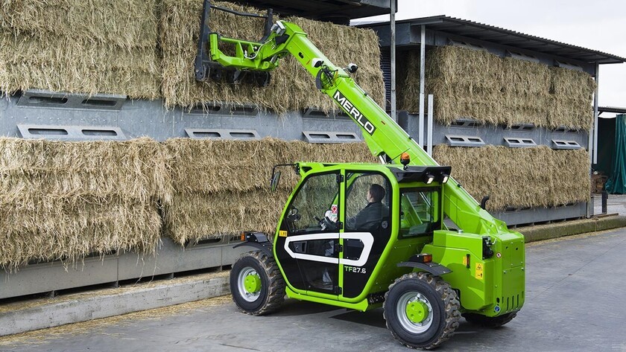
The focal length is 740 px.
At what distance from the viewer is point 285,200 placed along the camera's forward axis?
11.4m

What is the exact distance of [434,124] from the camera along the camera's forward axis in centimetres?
1490

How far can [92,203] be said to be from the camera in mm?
8977

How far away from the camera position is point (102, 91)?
9.31 meters

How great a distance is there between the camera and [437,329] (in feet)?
24.5

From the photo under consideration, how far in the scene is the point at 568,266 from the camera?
13.2 metres

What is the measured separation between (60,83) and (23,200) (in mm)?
1541

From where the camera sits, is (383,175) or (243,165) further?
(243,165)

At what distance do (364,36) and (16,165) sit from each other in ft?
21.9

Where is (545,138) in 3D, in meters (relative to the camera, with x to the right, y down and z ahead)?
(5.83, -0.95, 18.44)

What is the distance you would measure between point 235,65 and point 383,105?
363cm

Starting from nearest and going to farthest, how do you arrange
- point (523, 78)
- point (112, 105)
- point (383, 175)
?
point (383, 175) → point (112, 105) → point (523, 78)

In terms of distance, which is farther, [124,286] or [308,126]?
[308,126]

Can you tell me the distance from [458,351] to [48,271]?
4846 millimetres

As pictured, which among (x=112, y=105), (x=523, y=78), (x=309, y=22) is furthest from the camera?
(x=523, y=78)

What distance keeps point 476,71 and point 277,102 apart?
5757 millimetres

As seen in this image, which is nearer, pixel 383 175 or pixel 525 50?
pixel 383 175

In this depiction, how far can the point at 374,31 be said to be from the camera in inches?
541

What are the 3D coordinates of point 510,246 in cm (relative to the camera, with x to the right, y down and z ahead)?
(214, 77, 801)

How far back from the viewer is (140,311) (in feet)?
30.6

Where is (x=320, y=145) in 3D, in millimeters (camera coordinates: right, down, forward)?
(115, -495, 11930)

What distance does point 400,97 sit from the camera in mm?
15484

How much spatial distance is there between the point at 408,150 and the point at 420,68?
19.1 feet
